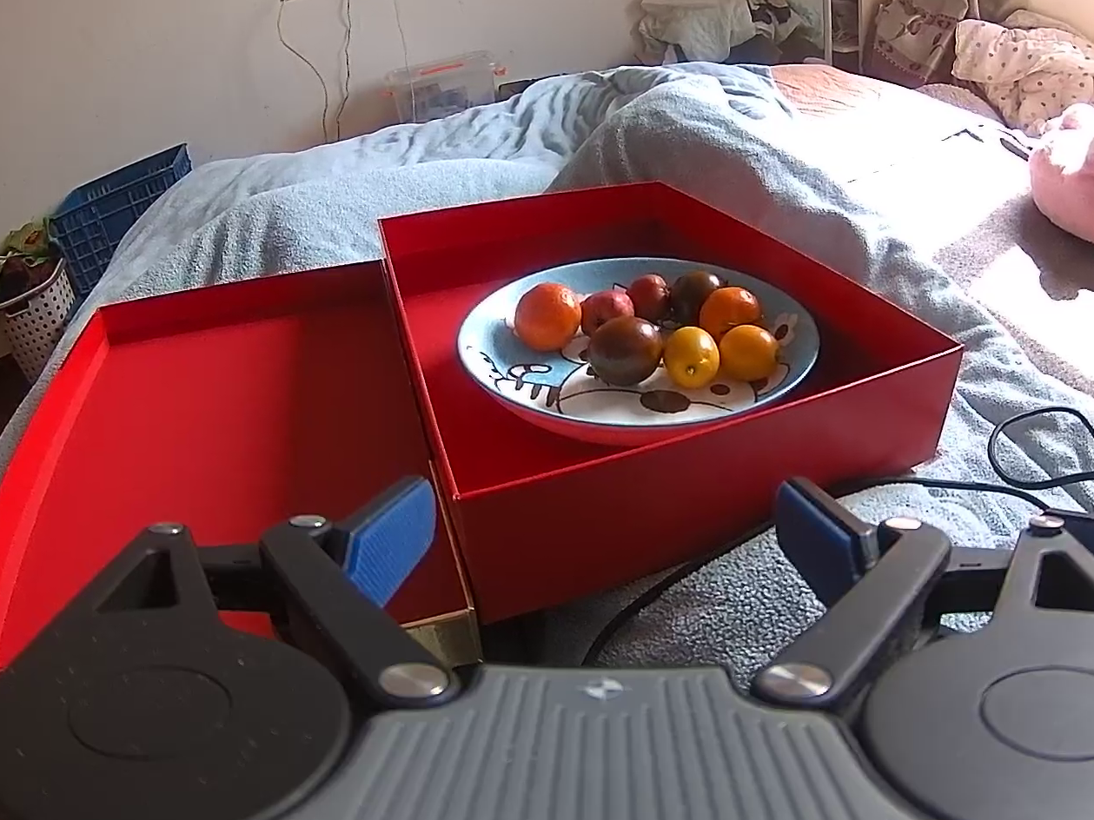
What width must the gripper clear to close on the dark fruit near (624,349), in metres?

About 0.041 metres across.

If you measured from the camera, would the deep red cardboard box near (556,518) or the blue cartoon-printed plate be closer?

Should be the deep red cardboard box.

